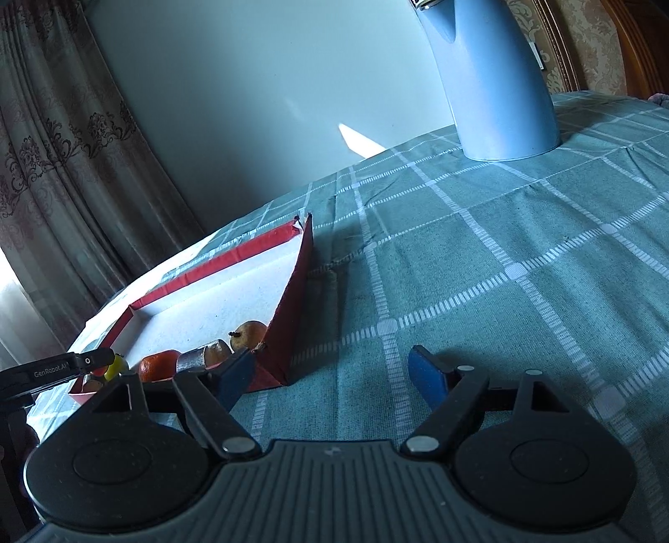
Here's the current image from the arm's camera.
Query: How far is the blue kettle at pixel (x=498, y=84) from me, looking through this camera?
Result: Estimated at 264 mm.
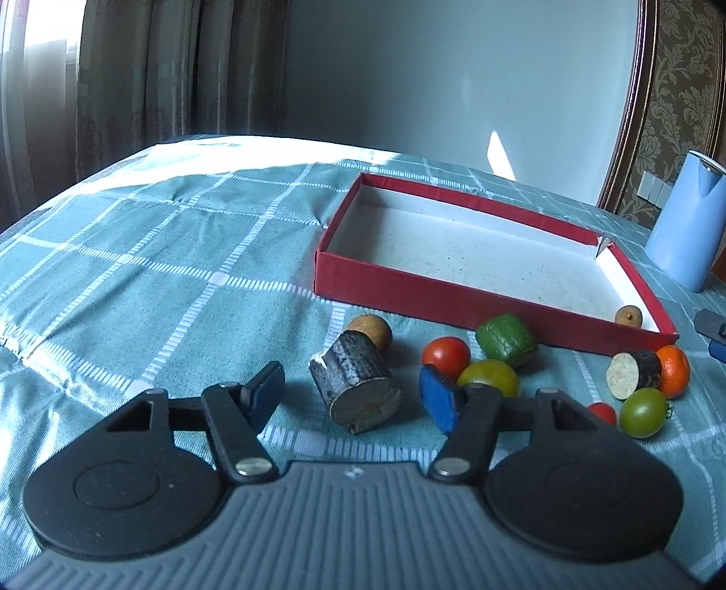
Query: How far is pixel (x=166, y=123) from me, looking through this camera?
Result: Estimated at 697 mm.
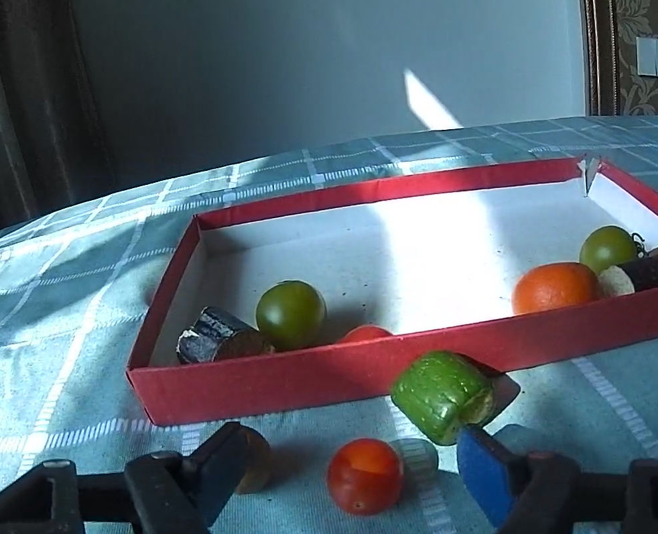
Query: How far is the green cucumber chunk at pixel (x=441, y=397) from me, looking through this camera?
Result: Estimated at 166 mm.
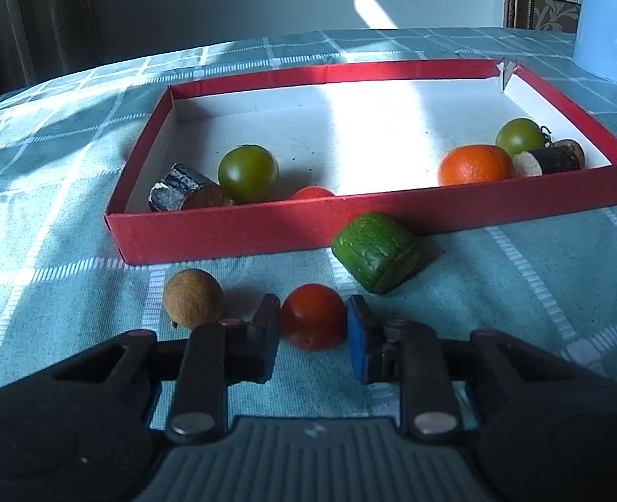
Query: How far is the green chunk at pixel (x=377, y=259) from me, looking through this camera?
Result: Estimated at 168 mm.
